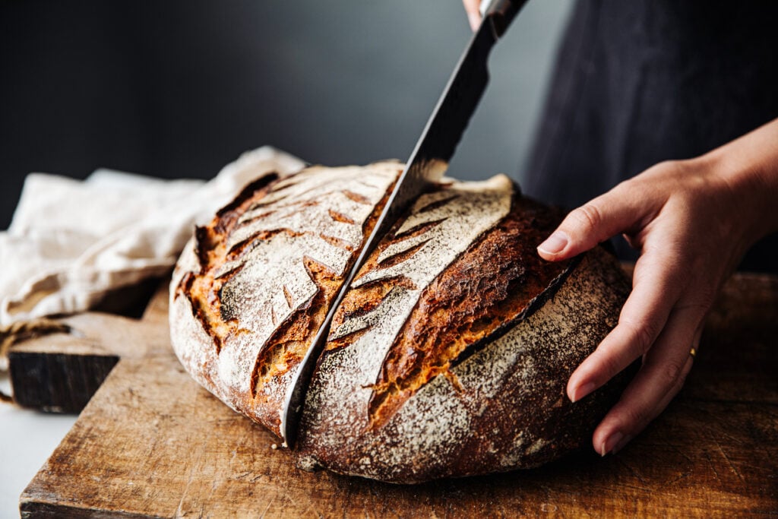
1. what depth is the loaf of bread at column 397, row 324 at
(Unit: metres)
From where the picture was taken, the loaf of bread at column 397, row 324 is about 0.571 m away.
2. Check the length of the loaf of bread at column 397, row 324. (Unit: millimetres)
The longest visible dimension of the loaf of bread at column 397, row 324 is 270 mm.
